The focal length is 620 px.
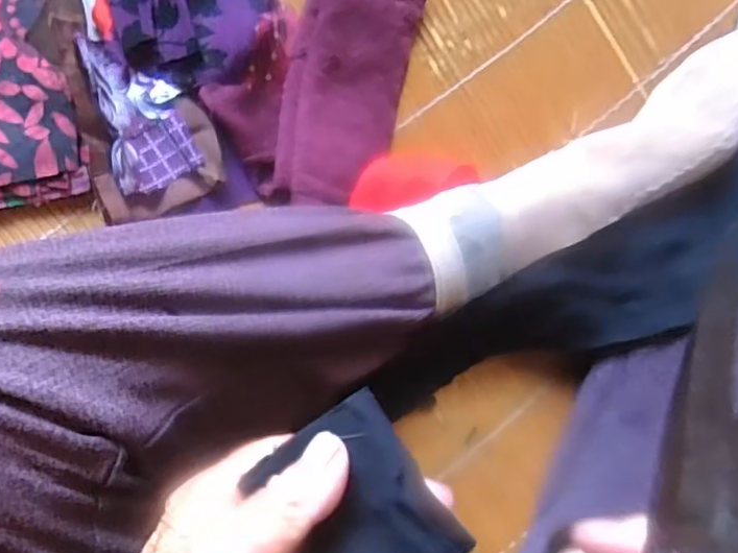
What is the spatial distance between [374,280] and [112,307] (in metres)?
0.134

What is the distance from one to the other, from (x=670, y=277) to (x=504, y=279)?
0.340 feet

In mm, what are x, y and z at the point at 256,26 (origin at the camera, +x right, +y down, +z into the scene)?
(-67, -138, 364)

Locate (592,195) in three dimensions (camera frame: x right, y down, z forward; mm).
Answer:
(117, -41, 378)

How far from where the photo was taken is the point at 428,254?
350 millimetres

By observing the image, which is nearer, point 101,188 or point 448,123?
point 101,188

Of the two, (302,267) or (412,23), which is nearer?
(302,267)

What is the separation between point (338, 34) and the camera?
1.253ft

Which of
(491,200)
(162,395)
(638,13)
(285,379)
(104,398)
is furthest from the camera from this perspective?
(638,13)

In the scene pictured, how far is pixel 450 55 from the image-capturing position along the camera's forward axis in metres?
0.426

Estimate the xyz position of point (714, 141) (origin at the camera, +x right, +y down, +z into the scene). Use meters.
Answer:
(0.179, -0.068, 0.389)

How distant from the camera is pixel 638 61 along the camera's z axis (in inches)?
18.38

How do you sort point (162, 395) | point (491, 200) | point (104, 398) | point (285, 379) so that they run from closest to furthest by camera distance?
point (104, 398), point (162, 395), point (285, 379), point (491, 200)

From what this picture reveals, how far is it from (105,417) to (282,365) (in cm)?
9.1

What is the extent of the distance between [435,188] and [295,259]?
0.392 feet

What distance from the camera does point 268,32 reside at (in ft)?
1.207

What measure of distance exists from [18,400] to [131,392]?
0.157 ft

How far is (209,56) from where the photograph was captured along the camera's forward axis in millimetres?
355

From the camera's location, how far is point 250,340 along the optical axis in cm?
26.2

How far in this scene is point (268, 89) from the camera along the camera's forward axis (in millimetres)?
374

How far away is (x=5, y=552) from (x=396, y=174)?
0.953 ft

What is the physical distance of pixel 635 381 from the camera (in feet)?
1.347
